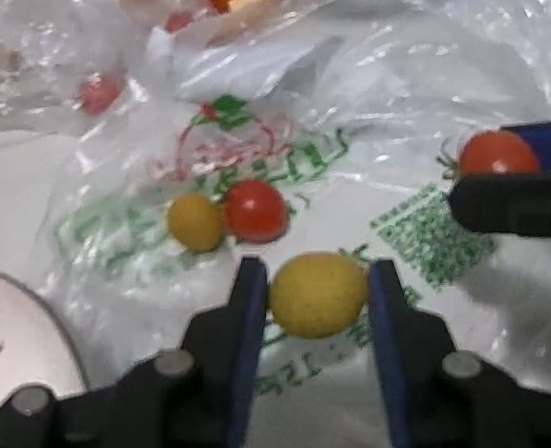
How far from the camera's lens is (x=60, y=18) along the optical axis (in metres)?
0.26

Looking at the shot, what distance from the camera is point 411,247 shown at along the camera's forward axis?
208mm

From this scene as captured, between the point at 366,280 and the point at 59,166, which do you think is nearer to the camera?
the point at 366,280

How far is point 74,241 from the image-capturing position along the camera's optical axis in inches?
8.09

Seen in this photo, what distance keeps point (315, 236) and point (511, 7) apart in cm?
15.7

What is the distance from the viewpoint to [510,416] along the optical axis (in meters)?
0.07

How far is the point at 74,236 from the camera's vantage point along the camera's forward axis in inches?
8.11

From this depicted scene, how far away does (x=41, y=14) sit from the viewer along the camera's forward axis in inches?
9.89

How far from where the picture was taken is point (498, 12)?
0.712 feet

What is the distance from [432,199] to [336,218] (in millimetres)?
48

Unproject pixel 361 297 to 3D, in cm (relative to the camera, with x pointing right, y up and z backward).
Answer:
(2.1, -1.9, -12.0)

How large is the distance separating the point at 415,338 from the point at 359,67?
177mm

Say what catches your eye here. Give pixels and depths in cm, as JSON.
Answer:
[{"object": "dull yellow round fruit", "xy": [316, 295], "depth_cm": 11.6}, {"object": "round white plate", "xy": [27, 307], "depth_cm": 17.4}]

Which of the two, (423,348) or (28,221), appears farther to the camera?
(28,221)

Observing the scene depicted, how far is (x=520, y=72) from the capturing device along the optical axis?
0.723 ft

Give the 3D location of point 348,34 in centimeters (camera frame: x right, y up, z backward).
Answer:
(3.6, 9.4, -22.6)

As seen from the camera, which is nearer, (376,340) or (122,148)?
(376,340)

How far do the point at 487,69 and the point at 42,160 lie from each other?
0.27 meters
